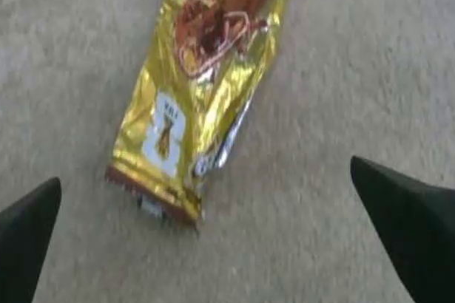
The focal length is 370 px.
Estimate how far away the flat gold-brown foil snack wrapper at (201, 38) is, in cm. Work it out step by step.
Physical size ≈ 6.6 cm
Edge pixels: (155, 23), (272, 61)
Size in the image = √((272 - 155)² + (61 - 23)²) = 123 px
Distance = focal length × physical size / size in the image = 370 × 6.6 / 123 = 19.9 cm
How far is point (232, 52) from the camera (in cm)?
19.7
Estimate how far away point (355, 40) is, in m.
0.23
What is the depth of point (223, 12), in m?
0.21
